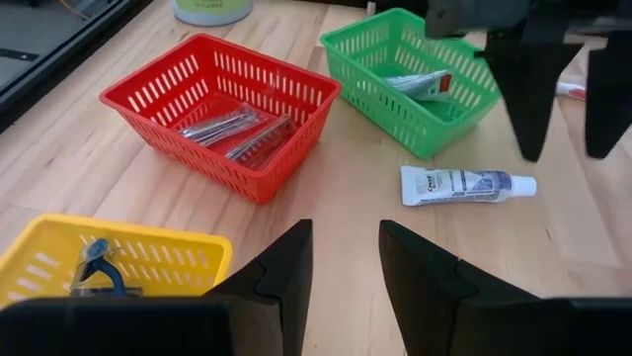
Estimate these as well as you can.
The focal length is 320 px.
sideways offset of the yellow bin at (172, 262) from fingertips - 3.8 inches to the left
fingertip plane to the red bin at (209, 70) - 8.9 inches
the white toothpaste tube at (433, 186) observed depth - 10.0 inches
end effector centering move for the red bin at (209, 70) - 4.5 inches to the left / 2.0 inches up
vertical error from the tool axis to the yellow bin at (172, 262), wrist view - 2.1 inches down
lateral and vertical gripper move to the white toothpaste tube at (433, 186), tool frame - 3.2 inches to the right / 1.4 inches down
